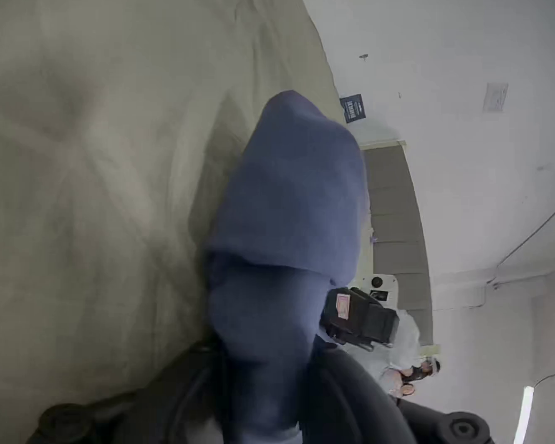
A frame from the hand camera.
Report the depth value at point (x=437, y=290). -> 174.7 inches
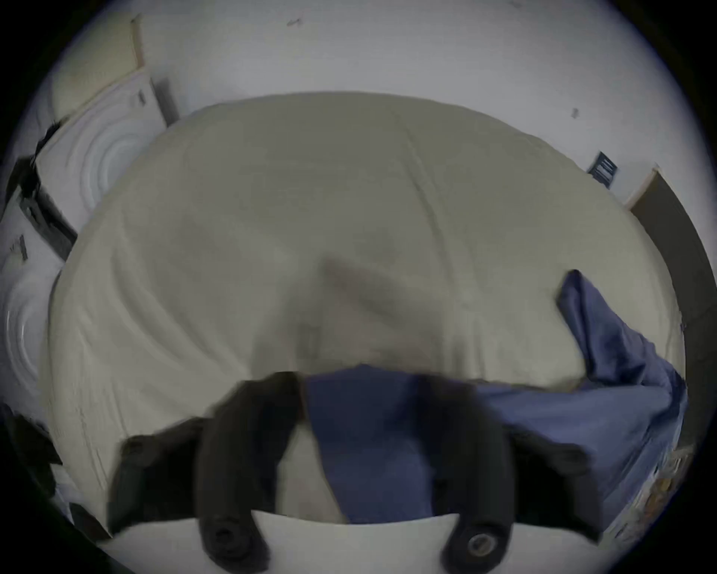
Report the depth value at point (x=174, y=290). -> 5.1 inches
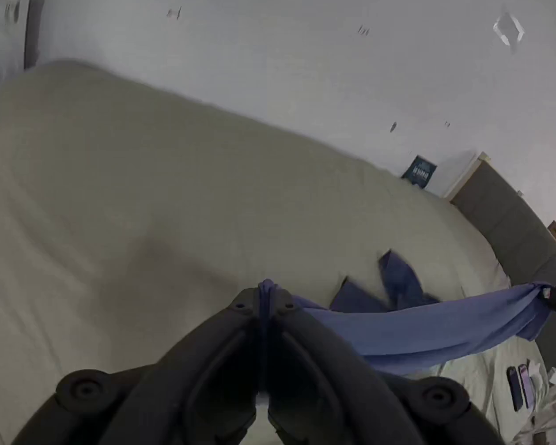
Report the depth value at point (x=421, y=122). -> 37.5 inches
